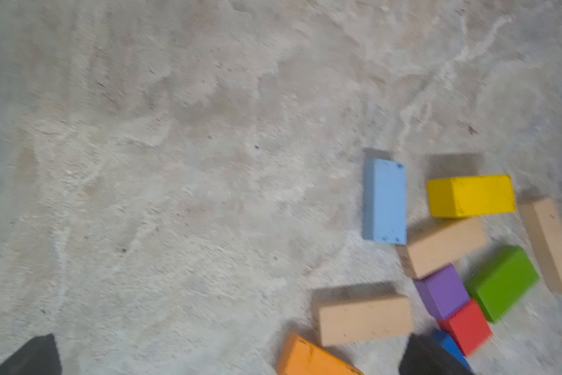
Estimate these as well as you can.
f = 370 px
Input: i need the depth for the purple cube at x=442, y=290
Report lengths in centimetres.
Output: The purple cube at x=442, y=290 sits about 28.8 cm away.
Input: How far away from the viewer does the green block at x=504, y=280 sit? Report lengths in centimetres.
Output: Somewhere near 30.2 cm.
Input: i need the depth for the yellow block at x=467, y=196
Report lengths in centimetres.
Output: Somewhere near 29.2 cm.
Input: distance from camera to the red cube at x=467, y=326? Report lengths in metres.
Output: Approximately 0.288 m.
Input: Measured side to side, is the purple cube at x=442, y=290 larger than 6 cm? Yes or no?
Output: no
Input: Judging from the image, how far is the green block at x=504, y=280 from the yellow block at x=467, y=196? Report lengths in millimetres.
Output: Looks like 76 mm.
